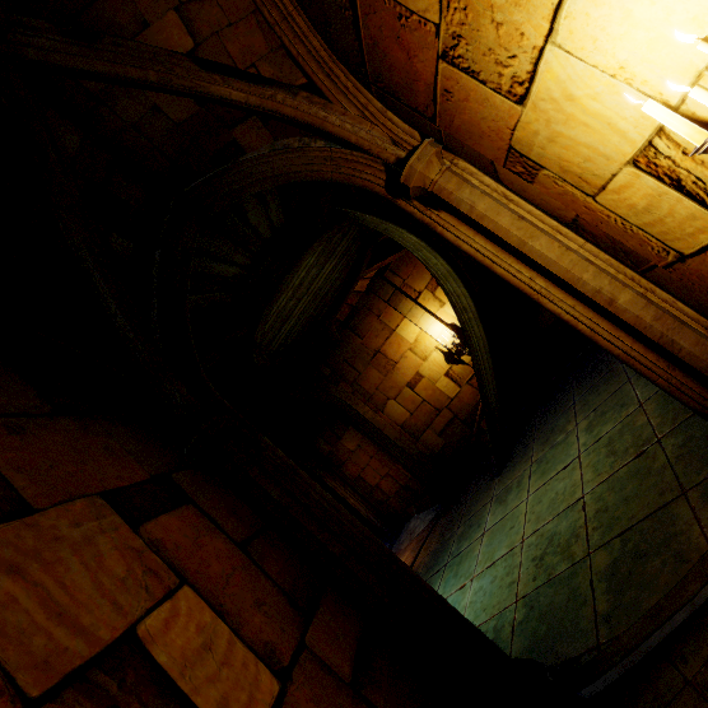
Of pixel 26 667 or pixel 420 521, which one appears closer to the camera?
pixel 26 667

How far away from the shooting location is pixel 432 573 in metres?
8.04

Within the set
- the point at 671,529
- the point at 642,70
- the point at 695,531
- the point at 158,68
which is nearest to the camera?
the point at 642,70

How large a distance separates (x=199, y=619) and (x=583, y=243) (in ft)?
11.7

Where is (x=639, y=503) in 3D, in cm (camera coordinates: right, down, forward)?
(292, 154, 420)

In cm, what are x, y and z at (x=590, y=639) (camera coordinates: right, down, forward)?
(201, 244, 343)

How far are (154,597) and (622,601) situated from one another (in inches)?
146

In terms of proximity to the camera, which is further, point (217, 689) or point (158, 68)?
point (158, 68)

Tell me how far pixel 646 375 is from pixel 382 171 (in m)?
2.83

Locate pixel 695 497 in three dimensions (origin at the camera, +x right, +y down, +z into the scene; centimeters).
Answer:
(299, 127, 362)

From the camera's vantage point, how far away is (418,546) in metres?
10.7

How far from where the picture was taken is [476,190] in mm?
3340

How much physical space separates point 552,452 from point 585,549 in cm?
305

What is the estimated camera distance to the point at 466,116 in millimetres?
2885

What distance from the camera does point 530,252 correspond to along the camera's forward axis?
3257mm

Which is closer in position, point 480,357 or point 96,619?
point 96,619

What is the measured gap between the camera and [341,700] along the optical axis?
223 cm

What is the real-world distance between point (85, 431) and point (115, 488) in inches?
22.2

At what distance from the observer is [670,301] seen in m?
3.07

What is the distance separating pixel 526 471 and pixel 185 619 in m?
7.05

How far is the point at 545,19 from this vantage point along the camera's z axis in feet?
6.44

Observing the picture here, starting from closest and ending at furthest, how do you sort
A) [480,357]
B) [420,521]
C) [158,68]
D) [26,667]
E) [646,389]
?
[26,667] → [158,68] → [646,389] → [480,357] → [420,521]

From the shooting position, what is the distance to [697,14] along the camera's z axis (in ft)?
5.17
